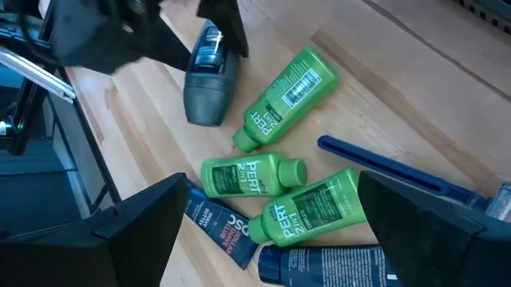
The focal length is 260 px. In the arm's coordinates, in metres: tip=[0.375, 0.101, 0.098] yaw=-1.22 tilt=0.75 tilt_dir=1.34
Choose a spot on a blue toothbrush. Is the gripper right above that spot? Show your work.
Blue toothbrush: at (383, 167)
Going straight down, the gripper lands at: (345, 173)
Offset right in the picture ≈ 0.020 m
Offset up in the picture ≈ 0.004 m
Picture right, in the arm's axes = (cos(yaw), sin(yaw)) = (cos(-1.22), sin(-1.22)) = (0.344, -0.939)
Picture up, in the arm's axes = (-sin(yaw), cos(yaw)) = (0.939, 0.344)
Move = offset right · picture right + offset up · picture up = 0.020 · (0.344, -0.939) + 0.004 · (0.939, 0.344) = (0.011, -0.017) m
Target = tip + move = (0.375, 0.101) + (0.011, -0.017) = (0.386, 0.084) m
Length of the move = √(0.011² + (-0.017)²) = 0.02025 m
Lined up (within 0.02 m)? 0.02025 ≥ 0.02, so no
